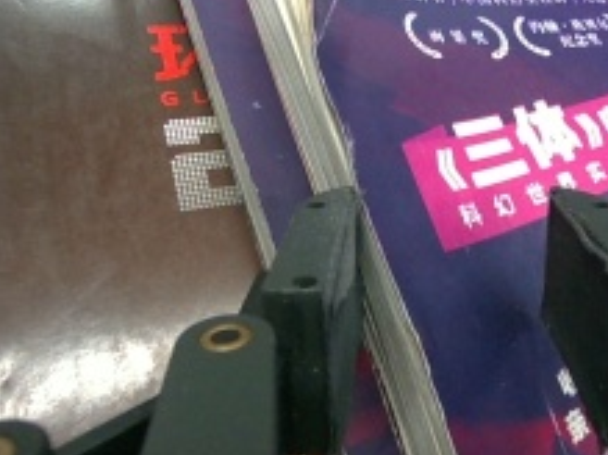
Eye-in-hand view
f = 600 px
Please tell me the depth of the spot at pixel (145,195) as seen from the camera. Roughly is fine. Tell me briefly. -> Estimated at 12 cm.
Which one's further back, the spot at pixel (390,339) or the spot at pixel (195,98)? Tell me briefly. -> The spot at pixel (195,98) is farther.
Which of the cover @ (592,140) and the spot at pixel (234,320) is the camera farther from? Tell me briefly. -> The cover @ (592,140) is more distant.
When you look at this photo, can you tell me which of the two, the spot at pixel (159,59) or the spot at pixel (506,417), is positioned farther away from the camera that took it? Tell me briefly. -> The spot at pixel (159,59) sits farther back.
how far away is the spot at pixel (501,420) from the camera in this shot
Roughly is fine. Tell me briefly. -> About 10 cm from the camera.
